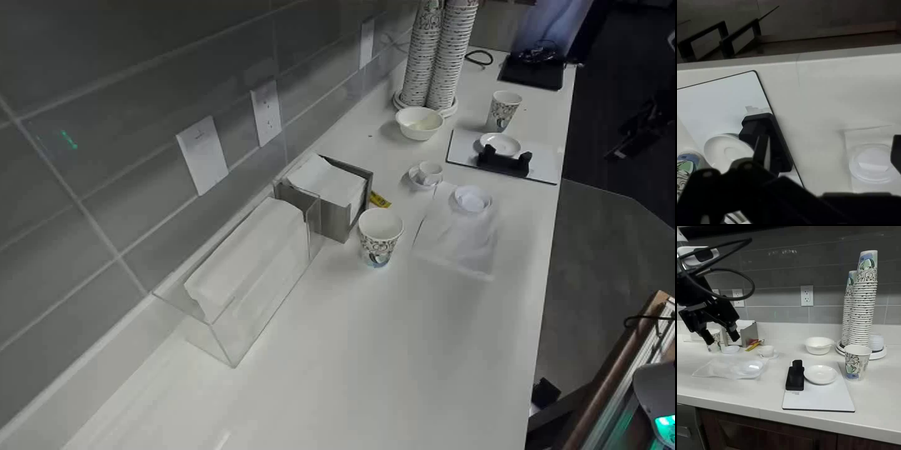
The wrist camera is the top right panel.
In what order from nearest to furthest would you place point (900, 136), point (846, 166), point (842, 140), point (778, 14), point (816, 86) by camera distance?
point (900, 136) < point (816, 86) < point (842, 140) < point (846, 166) < point (778, 14)

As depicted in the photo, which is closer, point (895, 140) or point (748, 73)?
point (895, 140)

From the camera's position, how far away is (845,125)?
396 millimetres

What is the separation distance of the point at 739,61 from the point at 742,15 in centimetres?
107.7

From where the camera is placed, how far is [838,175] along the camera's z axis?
46.7cm

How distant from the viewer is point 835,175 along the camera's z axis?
470mm

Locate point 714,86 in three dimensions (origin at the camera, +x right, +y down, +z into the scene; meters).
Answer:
(-0.131, -0.045, 0.403)

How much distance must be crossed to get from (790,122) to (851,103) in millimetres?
115

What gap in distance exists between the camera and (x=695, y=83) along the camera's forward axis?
1.338 feet

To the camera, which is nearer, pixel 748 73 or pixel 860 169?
pixel 748 73

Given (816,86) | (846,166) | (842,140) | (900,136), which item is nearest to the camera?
(900,136)

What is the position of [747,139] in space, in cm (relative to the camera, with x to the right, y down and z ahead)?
(-7.0, 4.6, 38.2)

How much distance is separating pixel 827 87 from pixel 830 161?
0.531 feet

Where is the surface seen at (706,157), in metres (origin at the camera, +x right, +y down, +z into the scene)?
(-0.177, 0.098, 0.489)

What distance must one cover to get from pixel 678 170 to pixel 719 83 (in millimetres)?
209

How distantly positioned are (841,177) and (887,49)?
268 millimetres

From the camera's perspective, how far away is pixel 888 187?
454 millimetres

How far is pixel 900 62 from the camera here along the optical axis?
0.317 metres

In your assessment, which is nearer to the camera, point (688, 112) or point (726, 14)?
point (688, 112)

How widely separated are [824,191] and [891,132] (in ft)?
0.678

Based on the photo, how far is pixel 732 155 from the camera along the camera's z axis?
1.583 ft

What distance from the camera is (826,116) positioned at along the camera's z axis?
0.394 m

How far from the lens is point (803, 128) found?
41.9 cm
